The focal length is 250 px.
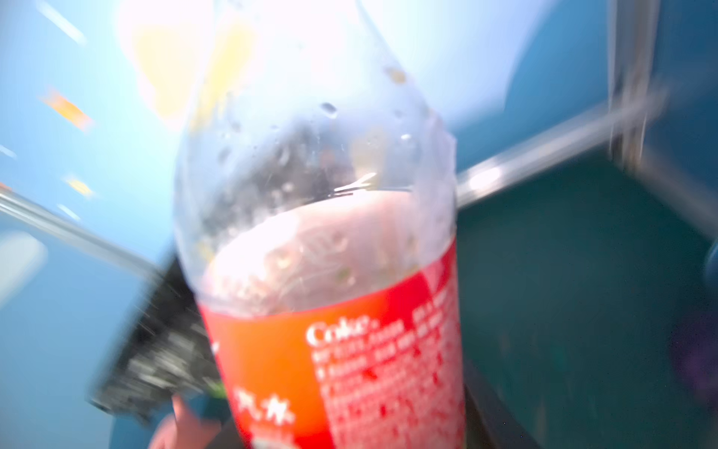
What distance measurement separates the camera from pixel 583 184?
470 mm

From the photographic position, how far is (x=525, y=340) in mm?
390

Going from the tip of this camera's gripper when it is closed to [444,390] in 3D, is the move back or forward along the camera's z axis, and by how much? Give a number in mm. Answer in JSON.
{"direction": "back", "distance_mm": 42}

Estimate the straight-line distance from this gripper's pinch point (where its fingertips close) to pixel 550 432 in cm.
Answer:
39.9

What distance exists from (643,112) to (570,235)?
0.22 meters

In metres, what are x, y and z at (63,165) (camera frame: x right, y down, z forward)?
(-0.633, -0.079, 0.538)

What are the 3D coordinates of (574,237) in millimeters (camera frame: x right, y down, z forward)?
(365, 50, 430)

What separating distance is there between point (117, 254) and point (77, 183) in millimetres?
235

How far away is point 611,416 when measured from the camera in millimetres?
302

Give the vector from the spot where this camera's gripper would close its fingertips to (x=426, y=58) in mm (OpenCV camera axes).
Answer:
(107, -273, 314)

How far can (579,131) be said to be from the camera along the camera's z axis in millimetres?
445

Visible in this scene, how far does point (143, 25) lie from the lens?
0.38m

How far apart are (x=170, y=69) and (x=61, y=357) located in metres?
0.67

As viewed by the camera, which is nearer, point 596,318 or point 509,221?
point 596,318

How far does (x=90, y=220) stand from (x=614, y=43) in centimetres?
114.9

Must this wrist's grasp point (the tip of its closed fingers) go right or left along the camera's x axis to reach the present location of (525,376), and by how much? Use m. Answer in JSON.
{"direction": "right", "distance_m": 0.241}

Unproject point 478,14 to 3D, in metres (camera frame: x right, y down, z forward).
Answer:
(0.173, -0.263, 0.369)

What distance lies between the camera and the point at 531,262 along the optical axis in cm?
44.9

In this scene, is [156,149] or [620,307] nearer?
[620,307]

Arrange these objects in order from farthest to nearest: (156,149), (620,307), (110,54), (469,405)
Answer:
(156,149), (110,54), (620,307), (469,405)

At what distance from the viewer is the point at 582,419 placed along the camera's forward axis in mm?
314

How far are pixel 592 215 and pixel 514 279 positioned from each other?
0.538 ft

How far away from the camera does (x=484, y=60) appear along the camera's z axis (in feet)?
1.34

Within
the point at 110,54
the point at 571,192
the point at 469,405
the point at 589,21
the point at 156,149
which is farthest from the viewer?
the point at 156,149

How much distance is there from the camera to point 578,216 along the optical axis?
446mm

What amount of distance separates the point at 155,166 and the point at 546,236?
0.79 m

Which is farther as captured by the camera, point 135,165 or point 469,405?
point 135,165
